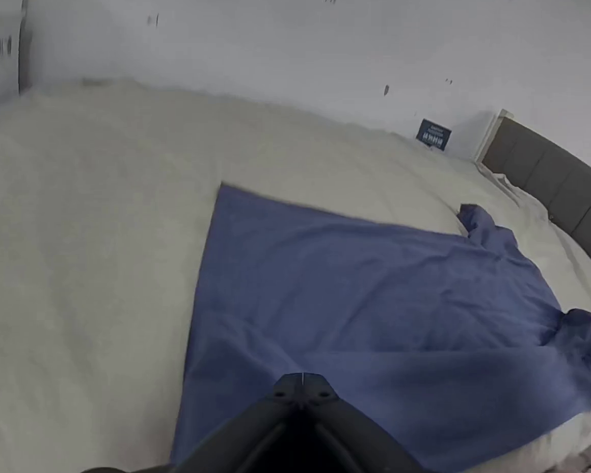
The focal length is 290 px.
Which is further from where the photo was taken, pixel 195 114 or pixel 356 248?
pixel 195 114

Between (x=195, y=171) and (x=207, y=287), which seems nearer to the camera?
(x=207, y=287)

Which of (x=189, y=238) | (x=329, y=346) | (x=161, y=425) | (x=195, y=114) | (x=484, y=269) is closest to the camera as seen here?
(x=161, y=425)

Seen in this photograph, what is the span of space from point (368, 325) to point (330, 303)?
0.045 m

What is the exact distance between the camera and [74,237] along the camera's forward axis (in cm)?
26.7

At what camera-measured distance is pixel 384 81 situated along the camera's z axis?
1065 millimetres

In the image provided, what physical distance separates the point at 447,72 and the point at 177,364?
1.402 metres

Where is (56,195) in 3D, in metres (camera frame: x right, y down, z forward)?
(-0.329, -0.062, 0.309)

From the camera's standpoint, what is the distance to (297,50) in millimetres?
966

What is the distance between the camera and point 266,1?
33.16 inches

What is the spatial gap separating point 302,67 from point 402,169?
62.1 centimetres

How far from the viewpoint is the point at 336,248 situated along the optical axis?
14.51 inches

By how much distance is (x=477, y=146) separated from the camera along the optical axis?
125.2 cm

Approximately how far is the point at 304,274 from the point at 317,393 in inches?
9.09

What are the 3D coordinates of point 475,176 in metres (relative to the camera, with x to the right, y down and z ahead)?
(0.675, -0.237, 0.944)

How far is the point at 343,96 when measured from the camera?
42.99 inches

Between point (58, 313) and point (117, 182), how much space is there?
22.6 cm

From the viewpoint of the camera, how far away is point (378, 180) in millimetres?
607

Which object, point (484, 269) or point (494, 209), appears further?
point (494, 209)

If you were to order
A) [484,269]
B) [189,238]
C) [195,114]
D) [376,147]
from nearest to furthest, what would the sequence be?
[189,238] < [484,269] < [195,114] < [376,147]

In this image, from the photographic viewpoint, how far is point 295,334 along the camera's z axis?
0.833 feet

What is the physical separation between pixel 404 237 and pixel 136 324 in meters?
0.379

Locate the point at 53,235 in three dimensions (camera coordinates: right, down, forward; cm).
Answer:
(-28.0, -0.6, 25.9)
